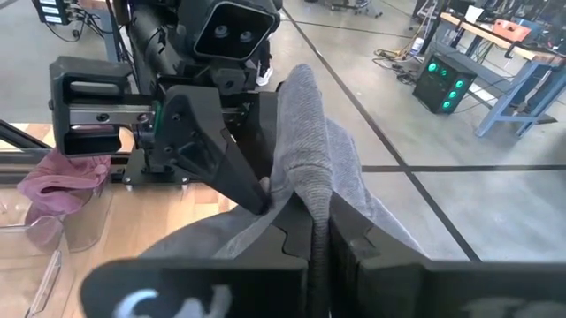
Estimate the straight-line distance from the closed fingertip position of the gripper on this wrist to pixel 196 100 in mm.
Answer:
101

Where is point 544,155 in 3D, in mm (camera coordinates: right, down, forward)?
(2742, -32, 2978)

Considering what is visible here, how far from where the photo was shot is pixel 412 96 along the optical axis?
3.527m

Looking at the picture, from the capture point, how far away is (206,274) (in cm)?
3.5

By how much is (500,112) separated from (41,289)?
368.8 centimetres

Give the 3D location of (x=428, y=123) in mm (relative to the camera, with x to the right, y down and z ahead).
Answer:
(1559, -373, 3057)

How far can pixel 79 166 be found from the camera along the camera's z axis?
430mm

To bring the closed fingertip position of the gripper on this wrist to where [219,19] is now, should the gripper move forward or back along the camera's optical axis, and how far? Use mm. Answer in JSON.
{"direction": "forward", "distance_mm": 65}

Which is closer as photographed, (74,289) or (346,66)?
(74,289)

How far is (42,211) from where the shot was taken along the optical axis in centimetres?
36.9

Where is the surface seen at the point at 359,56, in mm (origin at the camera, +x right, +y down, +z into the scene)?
(1170, -1554, 4360)

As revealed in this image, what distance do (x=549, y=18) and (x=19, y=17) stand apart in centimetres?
540.2

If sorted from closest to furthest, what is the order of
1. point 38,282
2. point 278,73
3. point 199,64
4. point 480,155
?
point 199,64, point 38,282, point 480,155, point 278,73

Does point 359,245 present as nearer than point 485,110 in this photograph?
Yes

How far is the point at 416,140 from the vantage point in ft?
8.894

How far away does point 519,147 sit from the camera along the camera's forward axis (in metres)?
3.000

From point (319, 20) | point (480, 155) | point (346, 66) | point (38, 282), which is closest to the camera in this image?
point (38, 282)

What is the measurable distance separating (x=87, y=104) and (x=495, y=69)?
3820 millimetres

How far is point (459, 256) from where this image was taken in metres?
1.731

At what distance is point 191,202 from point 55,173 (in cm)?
22.7

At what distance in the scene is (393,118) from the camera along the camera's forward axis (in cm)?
297.3

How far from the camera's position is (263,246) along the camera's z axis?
0.209 feet

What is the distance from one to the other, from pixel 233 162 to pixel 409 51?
506.5 cm

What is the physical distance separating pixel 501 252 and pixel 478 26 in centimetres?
245.2

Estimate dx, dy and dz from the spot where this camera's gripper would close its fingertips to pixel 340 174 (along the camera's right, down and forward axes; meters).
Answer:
(0.014, -0.011, 0.015)

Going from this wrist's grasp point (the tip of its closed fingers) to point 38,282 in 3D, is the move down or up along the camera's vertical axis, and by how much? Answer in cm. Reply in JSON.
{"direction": "down", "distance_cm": 16.0}

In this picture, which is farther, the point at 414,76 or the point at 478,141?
the point at 414,76
